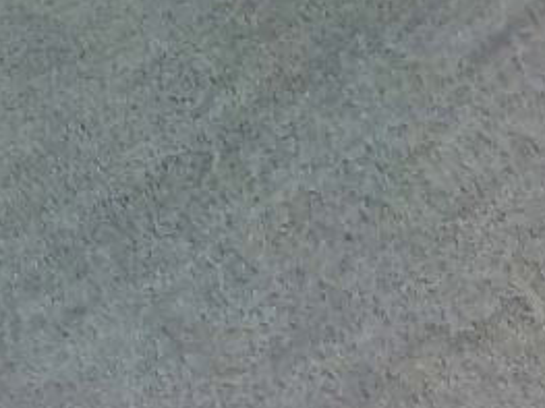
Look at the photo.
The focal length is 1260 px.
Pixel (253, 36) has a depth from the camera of 0.45m.
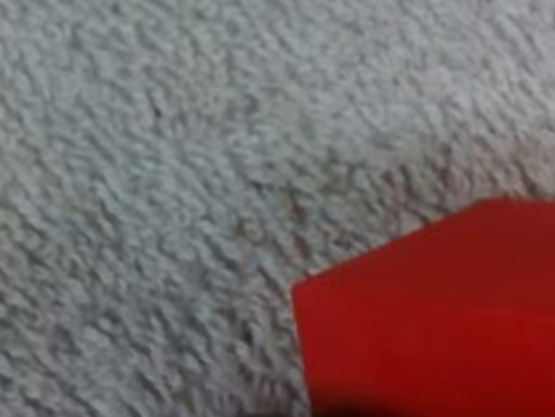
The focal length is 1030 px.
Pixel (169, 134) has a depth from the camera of 0.12m.
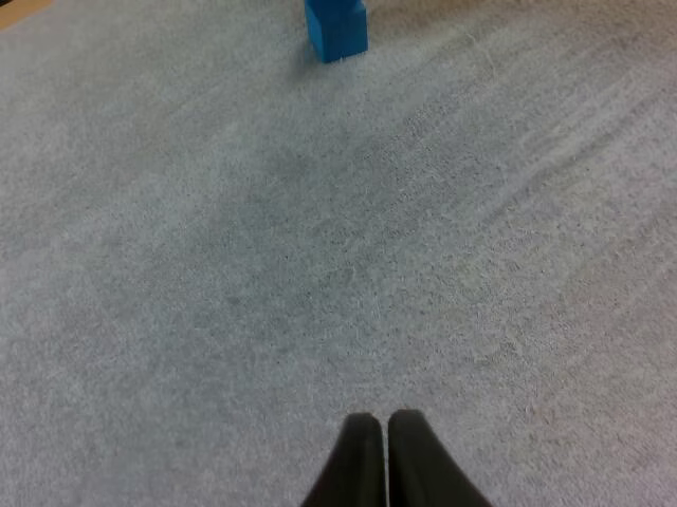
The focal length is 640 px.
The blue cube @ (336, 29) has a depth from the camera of 0.50m.
